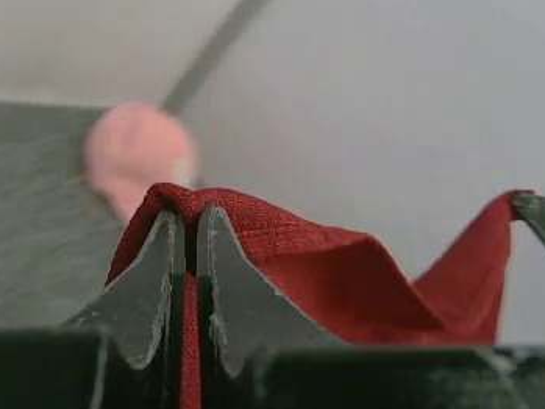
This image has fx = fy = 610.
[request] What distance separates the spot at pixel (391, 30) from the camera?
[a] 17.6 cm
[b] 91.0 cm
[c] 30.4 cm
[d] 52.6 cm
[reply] [b]
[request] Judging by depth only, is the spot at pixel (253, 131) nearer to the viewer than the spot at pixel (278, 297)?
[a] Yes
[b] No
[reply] [b]
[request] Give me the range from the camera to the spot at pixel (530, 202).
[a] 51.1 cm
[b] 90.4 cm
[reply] [a]
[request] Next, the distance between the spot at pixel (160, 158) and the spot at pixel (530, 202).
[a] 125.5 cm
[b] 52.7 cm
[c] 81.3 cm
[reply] [b]
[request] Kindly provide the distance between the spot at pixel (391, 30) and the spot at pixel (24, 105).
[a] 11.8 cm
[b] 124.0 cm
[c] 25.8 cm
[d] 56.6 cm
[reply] [d]
